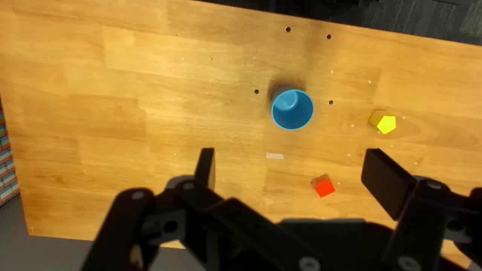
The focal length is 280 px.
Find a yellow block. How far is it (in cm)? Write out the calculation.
Location: (384, 121)
Edges: (374, 111), (393, 129)
Apparent size = √((393 − 374)² + (129 − 111)²) = 26 px
Real size ≈ 5.3 cm
Distance from the camera = focal length × real size ÷ apparent size = 280 × 5.3 ÷ 26 = 57.1 cm
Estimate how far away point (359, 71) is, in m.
0.552
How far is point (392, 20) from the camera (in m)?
1.288
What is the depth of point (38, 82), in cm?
57.3
